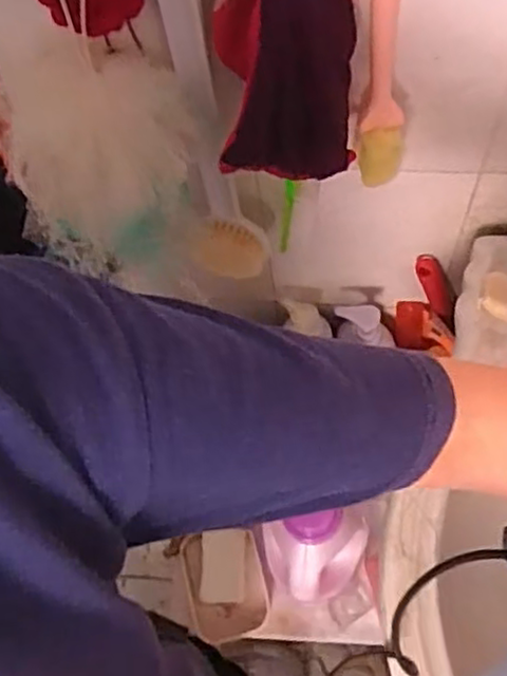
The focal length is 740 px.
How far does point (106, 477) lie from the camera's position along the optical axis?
24.2 centimetres

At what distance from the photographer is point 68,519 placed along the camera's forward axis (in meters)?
0.236

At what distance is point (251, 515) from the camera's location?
0.315 m

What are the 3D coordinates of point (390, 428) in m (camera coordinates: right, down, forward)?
(0.056, 0.036, 0.304)

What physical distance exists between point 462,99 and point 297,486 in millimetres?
349

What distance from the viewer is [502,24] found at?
44.4 cm

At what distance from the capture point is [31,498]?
219 millimetres

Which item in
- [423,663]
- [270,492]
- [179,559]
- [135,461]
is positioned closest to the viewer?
[135,461]

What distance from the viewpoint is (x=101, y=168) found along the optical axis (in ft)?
1.642

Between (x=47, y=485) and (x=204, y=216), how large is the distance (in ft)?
1.455

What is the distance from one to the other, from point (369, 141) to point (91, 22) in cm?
20.5

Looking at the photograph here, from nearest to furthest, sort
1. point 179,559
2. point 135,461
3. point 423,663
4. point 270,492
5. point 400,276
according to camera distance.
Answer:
point 135,461 → point 270,492 → point 423,663 → point 400,276 → point 179,559

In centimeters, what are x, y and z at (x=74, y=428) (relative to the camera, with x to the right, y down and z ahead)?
(-5.2, 2.6, 22.2)

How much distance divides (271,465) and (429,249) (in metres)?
0.507

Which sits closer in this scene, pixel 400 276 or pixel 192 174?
pixel 192 174

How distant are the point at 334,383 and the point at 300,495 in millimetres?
49

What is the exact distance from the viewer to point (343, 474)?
0.300 m

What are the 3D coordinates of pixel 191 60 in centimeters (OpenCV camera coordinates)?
(-4.1, -18.6, 48.2)

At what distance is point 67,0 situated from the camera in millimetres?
438

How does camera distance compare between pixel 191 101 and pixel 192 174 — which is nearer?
pixel 191 101

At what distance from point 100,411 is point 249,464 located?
6.5 centimetres

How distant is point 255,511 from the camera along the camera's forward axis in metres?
0.313
